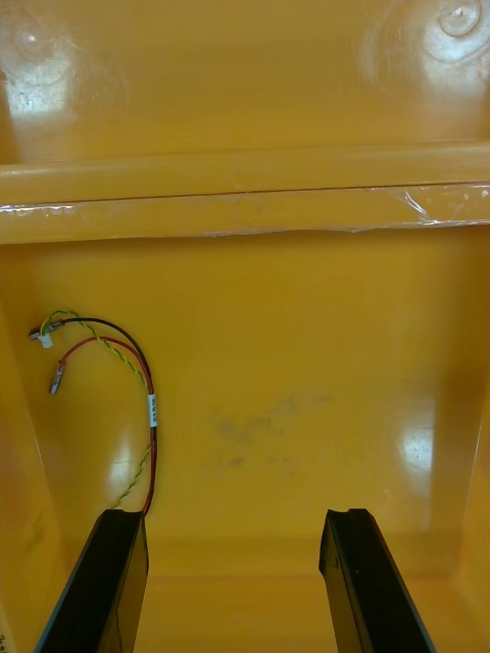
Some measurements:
### How far is the spot at pixel (162, 545) from where the picture was taken, in cm? Round it. Return JSON.
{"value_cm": 30}

### Looking at this photo, what's the depth of the spot at pixel (200, 92), in cm? Round it. Return JSON.
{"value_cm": 20}

### How far off is the spot at pixel (306, 30) from the spot at pixel (282, 622), in cm? Round it. Return JSON.
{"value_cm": 37}

### quick q: the spot at pixel (282, 622) under 19cm from the cam? Return JSON.
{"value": false}

### Straight-line distance, the spot at pixel (162, 545) to the spot at pixel (200, 92), in cm? Round it. Return JSON.
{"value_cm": 30}

### Camera-to-spot at pixel (37, 68) range, in cm? Round it. Return JSON.
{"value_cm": 20}

### I want to know how far the spot at pixel (134, 97) is from the camera. Report lengths in cm. Round it. Return JSON.
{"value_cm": 20}

